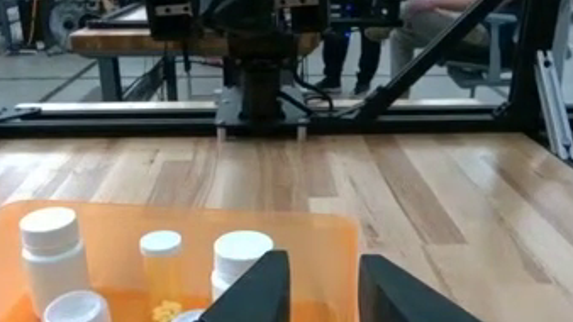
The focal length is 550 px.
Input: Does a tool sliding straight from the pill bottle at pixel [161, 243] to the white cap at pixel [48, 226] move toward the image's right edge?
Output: no
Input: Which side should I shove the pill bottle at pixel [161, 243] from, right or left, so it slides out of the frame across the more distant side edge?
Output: left
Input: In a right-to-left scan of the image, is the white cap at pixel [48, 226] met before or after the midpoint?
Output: after
